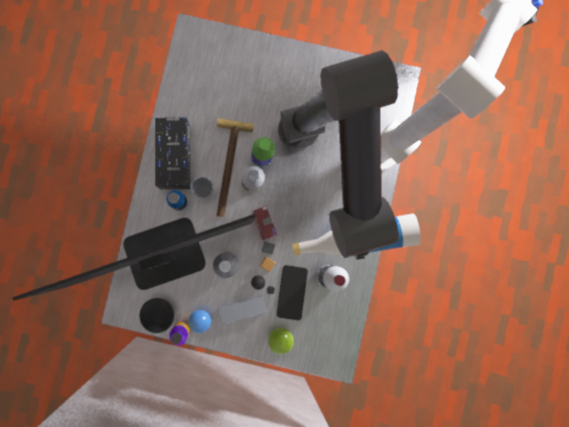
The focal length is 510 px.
real distance the bottle near [332, 278] to pixel [205, 193] (m)	0.45
farther of the bottle near [332, 278] and pixel [533, 235]	pixel [533, 235]
pixel [326, 270] depth (m)	1.43
lens-to-bowl near [156, 315] distance (m)	1.48
